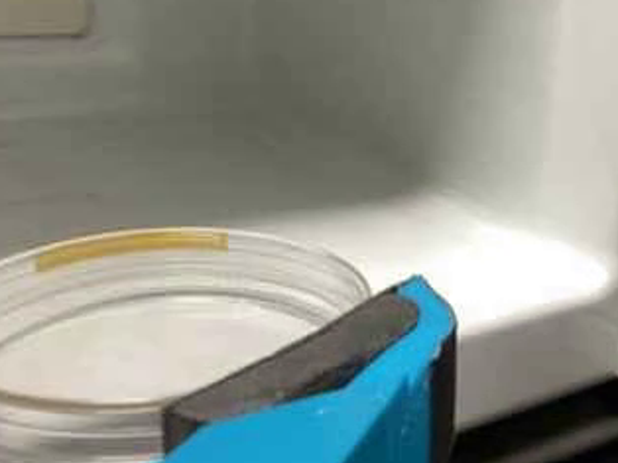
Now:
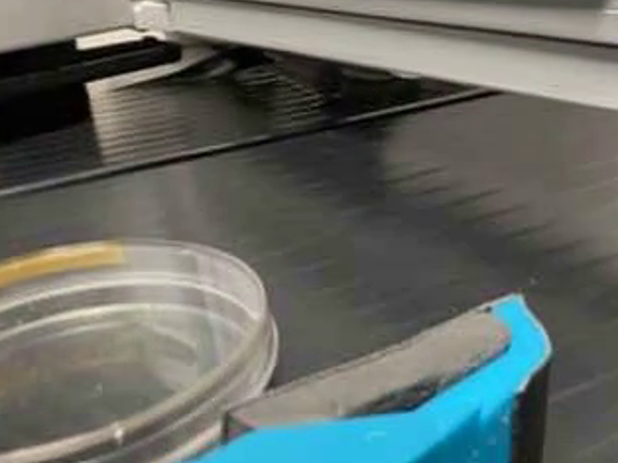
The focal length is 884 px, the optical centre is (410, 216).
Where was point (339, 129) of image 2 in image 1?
out of view
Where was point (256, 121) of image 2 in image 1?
out of view
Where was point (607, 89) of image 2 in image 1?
out of view
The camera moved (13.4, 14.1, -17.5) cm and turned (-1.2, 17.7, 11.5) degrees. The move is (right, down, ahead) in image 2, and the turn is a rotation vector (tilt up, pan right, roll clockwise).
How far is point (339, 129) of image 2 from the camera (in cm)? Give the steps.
Match in image 1: out of view, so can't triangulate
Estimated depth ≈ 39.2 cm
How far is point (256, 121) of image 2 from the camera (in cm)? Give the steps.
Match in image 1: out of view, so can't triangulate
Estimated depth ≈ 41.4 cm
